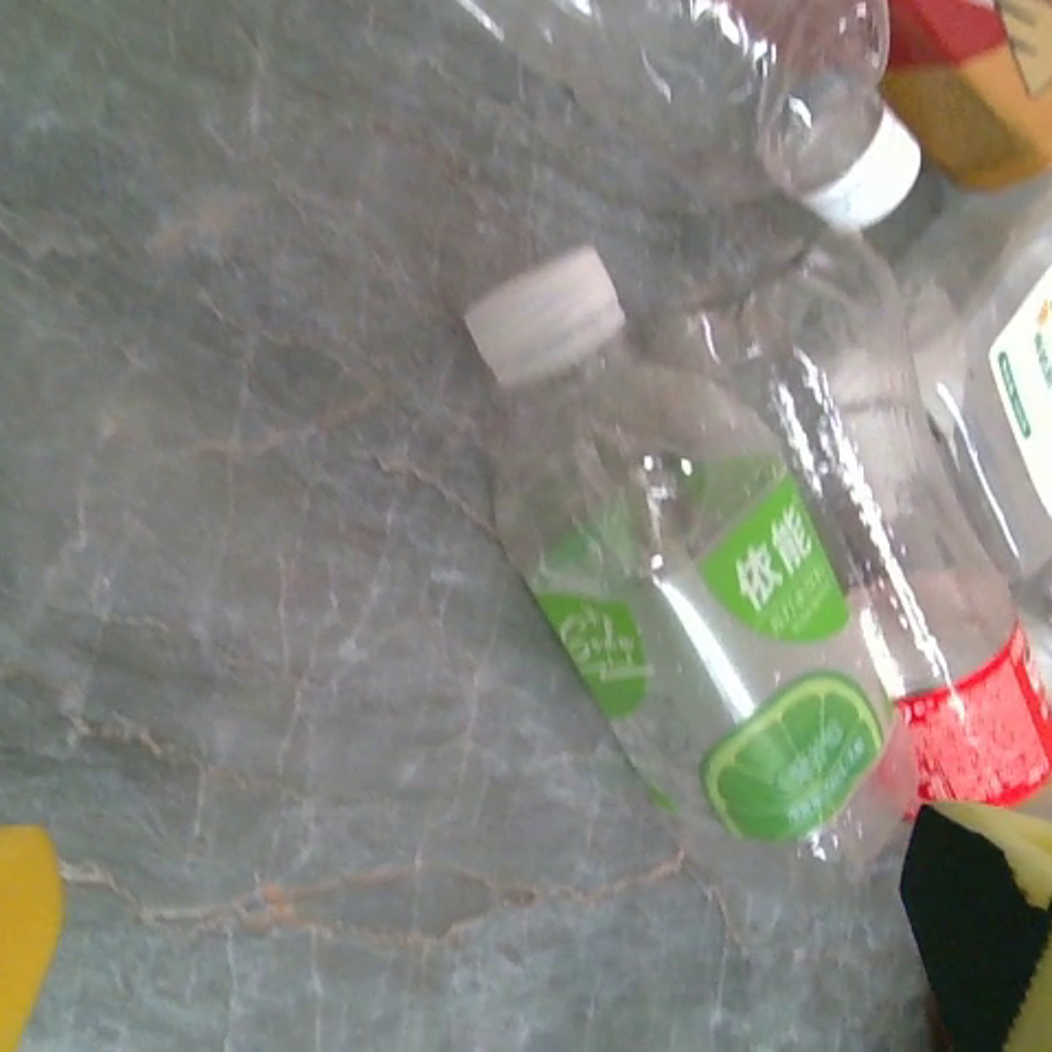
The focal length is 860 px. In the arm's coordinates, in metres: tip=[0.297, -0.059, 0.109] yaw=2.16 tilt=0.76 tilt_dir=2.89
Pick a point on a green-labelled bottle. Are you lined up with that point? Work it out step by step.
Green-labelled bottle: at (719, 636)
Where the gripper would land if lowered straight down: (202, 712)
Error right in the picture ≈ 0.092 m
Error up in the picture ≈ 0.013 m
Picture right, in the arm's axes = (cos(yaw), sin(yaw)) = (cos(2.16), sin(2.16)) = (-0.556, 0.831)
Picture up, in the arm's axes = (-sin(yaw), cos(yaw)) = (-0.831, -0.556)
Move = error right · picture right + error up · picture up = 0.092 · (-0.556, 0.831) + 0.013 · (-0.831, -0.556) = (-0.062, 0.069) m
Target = tip + move = (0.297, -0.059) + (-0.062, 0.069) = (0.235, 0.010) m
Length of the move = √((-0.062)² + 0.069²) = 0.093 m
Lined up (within 0.02 m)? 0.093 ≥ 0.02, so no
